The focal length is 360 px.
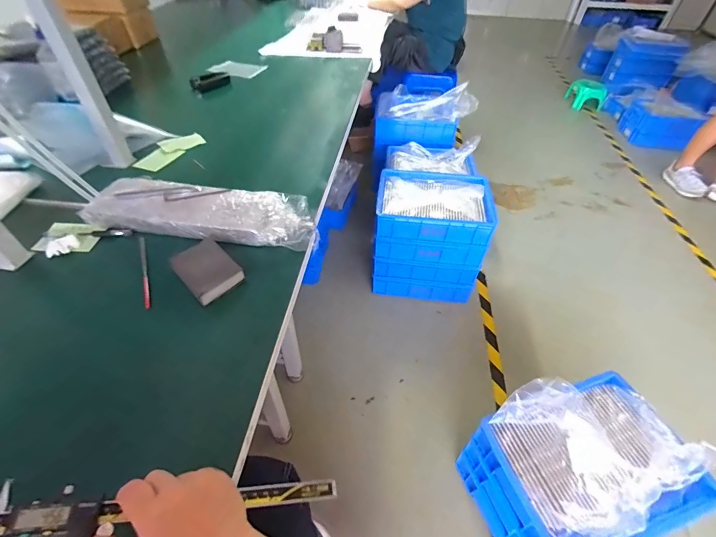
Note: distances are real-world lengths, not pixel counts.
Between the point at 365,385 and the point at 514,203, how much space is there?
1.22m

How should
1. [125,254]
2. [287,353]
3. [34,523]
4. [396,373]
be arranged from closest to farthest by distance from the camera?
1. [34,523]
2. [125,254]
3. [287,353]
4. [396,373]

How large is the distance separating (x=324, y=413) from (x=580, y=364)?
0.97m

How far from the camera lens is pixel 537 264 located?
148.2 cm

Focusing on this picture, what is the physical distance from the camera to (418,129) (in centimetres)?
162.0

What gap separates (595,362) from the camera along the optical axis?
1.31m

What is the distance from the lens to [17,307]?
0.55 meters

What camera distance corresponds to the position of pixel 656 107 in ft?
6.52

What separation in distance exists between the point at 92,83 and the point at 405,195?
0.89m

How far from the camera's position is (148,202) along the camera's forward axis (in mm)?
583

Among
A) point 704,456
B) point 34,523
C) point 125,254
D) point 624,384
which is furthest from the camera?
point 624,384

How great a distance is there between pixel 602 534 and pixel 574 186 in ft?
5.49

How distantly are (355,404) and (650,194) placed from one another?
6.134 ft

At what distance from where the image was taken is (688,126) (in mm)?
1814

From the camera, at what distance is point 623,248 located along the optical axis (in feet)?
5.07

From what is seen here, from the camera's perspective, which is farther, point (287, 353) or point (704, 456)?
point (287, 353)

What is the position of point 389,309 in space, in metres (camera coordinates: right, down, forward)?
(0.123, 0.161, 1.403)

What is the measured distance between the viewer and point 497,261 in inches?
60.27

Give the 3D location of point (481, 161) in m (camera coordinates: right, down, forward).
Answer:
(0.816, -0.706, 2.350)

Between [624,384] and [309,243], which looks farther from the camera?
[624,384]

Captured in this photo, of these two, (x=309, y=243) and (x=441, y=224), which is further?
(x=441, y=224)

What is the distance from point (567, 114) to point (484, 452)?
7.936 feet

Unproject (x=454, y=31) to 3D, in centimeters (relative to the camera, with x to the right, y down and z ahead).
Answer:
(44.5, -109.9, 165.3)
